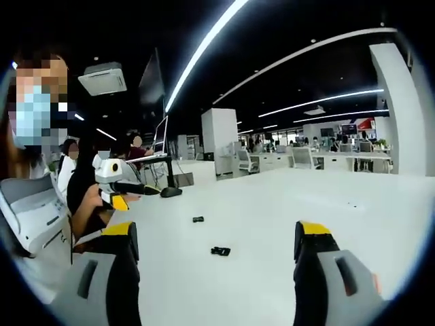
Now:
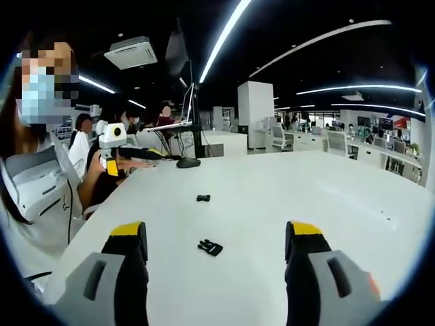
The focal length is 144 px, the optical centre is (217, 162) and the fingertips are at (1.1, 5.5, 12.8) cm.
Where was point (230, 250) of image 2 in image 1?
[236, 251]
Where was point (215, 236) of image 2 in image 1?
[220, 243]
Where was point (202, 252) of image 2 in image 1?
[214, 256]
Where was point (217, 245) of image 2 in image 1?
[225, 249]
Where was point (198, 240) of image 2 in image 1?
[209, 249]
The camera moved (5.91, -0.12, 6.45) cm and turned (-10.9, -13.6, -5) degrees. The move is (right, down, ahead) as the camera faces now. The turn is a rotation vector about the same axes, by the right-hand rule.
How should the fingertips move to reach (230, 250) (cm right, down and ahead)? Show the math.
Same point in image 1: (236, 251)
Lens distortion: noticeable, but triangulation still works here
Corrected for the turn = (236, 251) rotated by (10.9, 13.6, 5) degrees = (262, 223)
Shift in x = 262 - 230 = 32 px
Pixels from centre = 262 - 217 = 45 px
Depth = (focal length * move right - pixels from centre * move ahead) / shift = (144 * 5.91 - 45 * 6.45) / 32 = (851.04 - 290.25) / 32 = 560.79 / 32 = 17.5 cm
Right of the camera ≈ 1.8 cm
Down from the camera ≈ 12.4 cm
Offset = (right, down, depth) - fingertips = (1.8, 12.4, 17.5) - (1.1, 5.5, 12.8) = (0.7, 6.9, 4.7) cm
Would the fingertips close on that exact spot? no
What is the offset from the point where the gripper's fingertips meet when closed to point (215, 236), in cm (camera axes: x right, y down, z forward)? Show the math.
Same point in image 1: (220, 243)
Lens distortion: noticeable, but triangulation still works here
Corrected for the turn = (220, 243) rotated by (10.9, 13.6, 5) degrees = (248, 213)
Shift in x = 248 - 215 = 33 px
Pixels from centre = 248 - 217 = 31 px
Depth = (focal length * move right - pixels from centre * move ahead) / shift = (144 * 5.91 - 31 * 6.45) / 33 = (851.04 - 199.95) / 33 = 651.09 / 33 = 19.7 cm
Right of the camera ≈ -0.2 cm
Down from the camera ≈ 11.1 cm
Offset = (right, down, depth) - fingertips = (-0.2, 11.1, 19.7) - (1.1, 5.5, 12.8) = (-1.3, 5.6, 6.9) cm
Would the fingertips close on that exact spot? no
